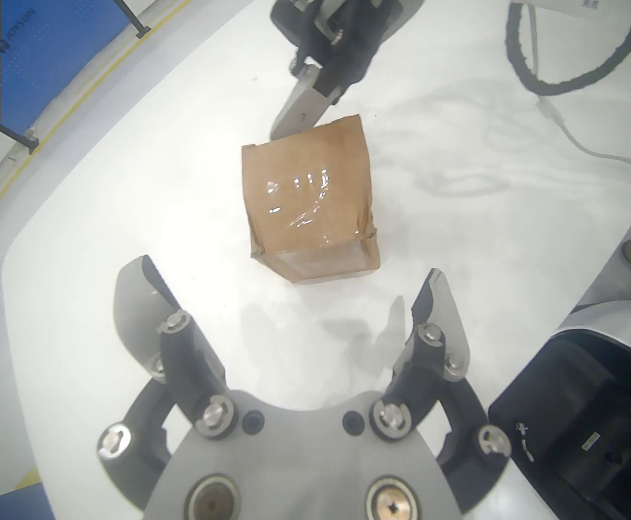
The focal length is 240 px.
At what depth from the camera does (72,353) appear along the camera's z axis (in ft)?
0.886

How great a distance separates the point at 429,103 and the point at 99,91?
9.321 ft

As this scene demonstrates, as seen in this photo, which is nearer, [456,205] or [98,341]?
[456,205]

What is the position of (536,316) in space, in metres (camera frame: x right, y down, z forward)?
(0.162, 0.040, 0.157)

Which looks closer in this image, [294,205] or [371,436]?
[371,436]

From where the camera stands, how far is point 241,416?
60 millimetres

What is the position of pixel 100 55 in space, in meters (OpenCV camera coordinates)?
(-1.886, -1.877, 1.929)

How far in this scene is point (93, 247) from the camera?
31.2cm

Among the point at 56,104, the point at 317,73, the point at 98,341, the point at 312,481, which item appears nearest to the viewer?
the point at 312,481

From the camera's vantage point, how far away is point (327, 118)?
0.262 meters

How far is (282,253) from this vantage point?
0.439 feet

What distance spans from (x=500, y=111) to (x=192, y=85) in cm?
41.1

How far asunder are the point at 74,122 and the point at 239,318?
2.817 meters

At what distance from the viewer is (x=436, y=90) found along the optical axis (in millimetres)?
232

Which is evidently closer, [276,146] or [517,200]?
[276,146]

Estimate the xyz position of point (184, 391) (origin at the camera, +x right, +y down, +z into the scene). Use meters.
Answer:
(-0.036, 0.039, 0.069)

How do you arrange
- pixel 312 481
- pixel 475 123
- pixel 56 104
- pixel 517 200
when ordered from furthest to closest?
pixel 56 104, pixel 475 123, pixel 517 200, pixel 312 481

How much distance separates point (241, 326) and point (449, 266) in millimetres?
184

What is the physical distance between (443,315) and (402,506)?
0.068 m

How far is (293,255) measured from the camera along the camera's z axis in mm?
136

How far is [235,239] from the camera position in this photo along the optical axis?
24.7 cm

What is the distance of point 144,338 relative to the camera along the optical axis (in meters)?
0.081

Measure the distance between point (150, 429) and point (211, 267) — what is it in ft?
0.624
